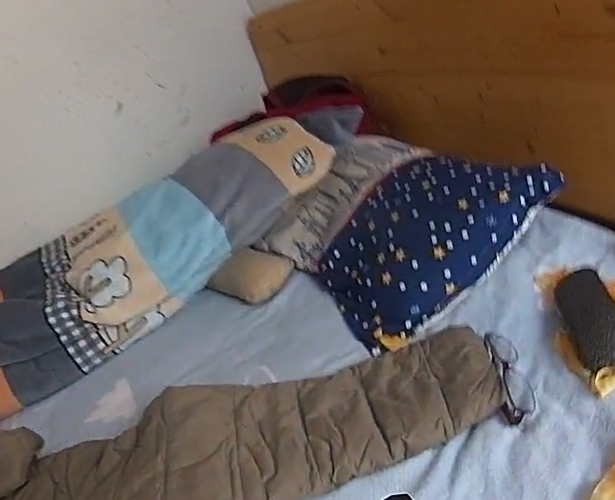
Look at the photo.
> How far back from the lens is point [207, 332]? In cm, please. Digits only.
75.9
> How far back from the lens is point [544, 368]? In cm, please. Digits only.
48.2
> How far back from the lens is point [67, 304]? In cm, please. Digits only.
74.7
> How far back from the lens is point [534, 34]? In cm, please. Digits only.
62.7
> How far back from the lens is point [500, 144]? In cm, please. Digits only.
78.5
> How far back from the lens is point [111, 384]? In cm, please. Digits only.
70.6
